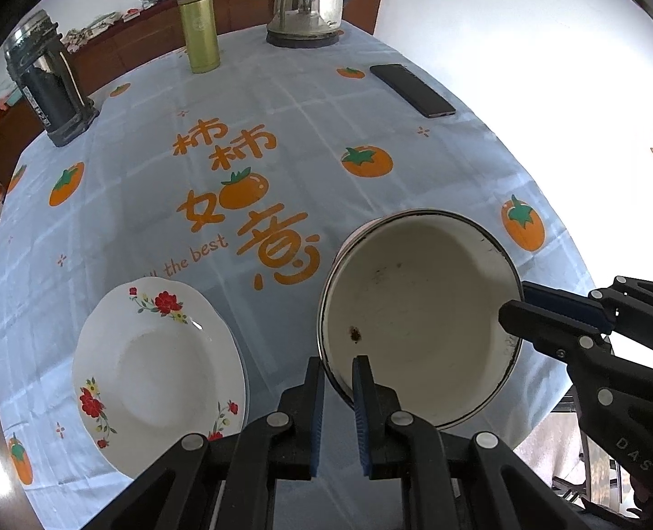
Between the cream enamel bowl at x=419, y=316 and the white floral plate at x=160, y=380, which is at greater depth?
the white floral plate
Between the surface at x=342, y=351 and the surface at x=344, y=263, which is at greater depth?
the surface at x=342, y=351
Between the surface at x=270, y=403 and the surface at x=197, y=255, which is at greater depth?
the surface at x=197, y=255
